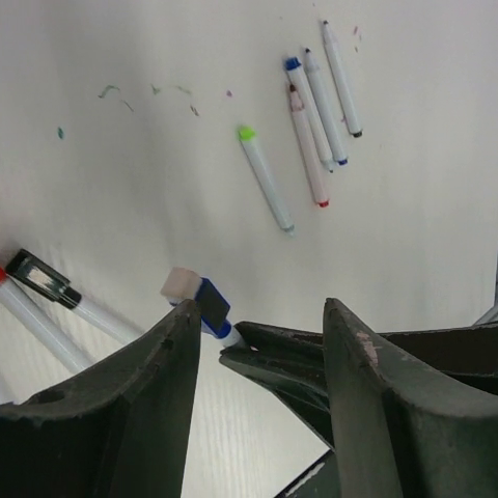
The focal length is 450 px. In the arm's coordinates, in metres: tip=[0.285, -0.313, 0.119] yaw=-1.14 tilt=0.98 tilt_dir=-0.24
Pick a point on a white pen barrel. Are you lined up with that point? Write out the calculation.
White pen barrel: pixel (7, 291)
Spot straight below the gripper: (116, 259)
Gap right in the picture ≈ -0.051 m
Gap up in the picture ≈ -0.006 m
Picture right, in the arm's axes = (cos(yaw), sin(yaw)) = (cos(-1.14), sin(-1.14)) = (0.418, -0.909)
Picture up, in the arm's axes = (-sin(yaw), cos(yaw)) = (0.909, 0.418)
Move = gap right · picture right + gap up · picture up = -0.051 · (0.418, -0.909) + (-0.006) · (0.909, 0.418) = (-0.027, 0.044) m
Target = tip + move = (0.285, -0.313) + (-0.027, 0.044) = (0.258, -0.269) m
Distance to move = √((-0.027)² + 0.044²) = 0.052 m
Lined up (within 0.02 m)? 0.052 ≥ 0.02, so no
